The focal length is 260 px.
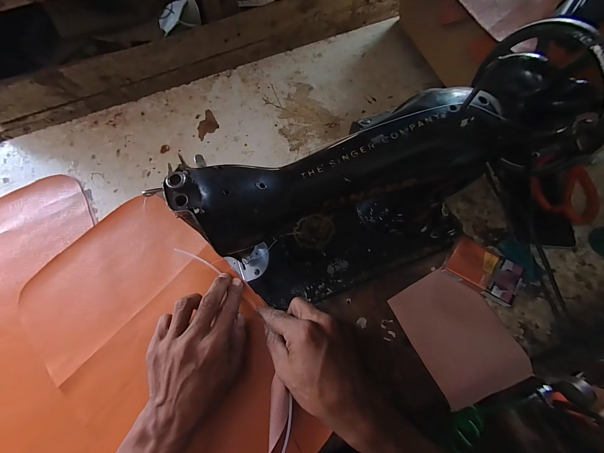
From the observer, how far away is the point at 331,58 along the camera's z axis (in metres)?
0.471

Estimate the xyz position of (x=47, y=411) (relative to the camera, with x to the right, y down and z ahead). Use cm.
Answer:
(-29.5, 21.4, 30.2)

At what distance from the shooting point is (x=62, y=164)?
0.418 meters

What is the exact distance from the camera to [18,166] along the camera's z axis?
0.420 m

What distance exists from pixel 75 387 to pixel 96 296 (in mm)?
105

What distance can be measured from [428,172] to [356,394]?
21.1 centimetres

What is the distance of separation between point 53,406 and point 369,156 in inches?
17.44

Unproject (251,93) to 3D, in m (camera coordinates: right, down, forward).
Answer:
(-0.087, -0.229, 0.450)

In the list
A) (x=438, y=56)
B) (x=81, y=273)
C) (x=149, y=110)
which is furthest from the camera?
(x=149, y=110)

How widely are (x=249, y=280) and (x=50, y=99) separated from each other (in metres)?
0.534

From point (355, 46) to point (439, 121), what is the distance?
370 mm

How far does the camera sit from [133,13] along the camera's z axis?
45.8cm

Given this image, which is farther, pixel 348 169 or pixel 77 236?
pixel 77 236

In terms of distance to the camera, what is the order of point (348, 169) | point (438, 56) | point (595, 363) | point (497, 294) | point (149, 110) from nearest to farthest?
point (348, 169)
point (497, 294)
point (438, 56)
point (149, 110)
point (595, 363)

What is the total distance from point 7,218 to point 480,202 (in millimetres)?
697

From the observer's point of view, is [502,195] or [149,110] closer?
[502,195]

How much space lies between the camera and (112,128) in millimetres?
437

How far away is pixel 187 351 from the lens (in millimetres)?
266

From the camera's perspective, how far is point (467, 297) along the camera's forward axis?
338mm

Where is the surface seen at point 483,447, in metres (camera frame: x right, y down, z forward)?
(0.615, 0.748, 0.883)

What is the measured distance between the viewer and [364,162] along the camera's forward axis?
0.207 m

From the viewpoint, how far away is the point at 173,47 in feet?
1.622

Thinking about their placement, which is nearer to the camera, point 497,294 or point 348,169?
point 348,169
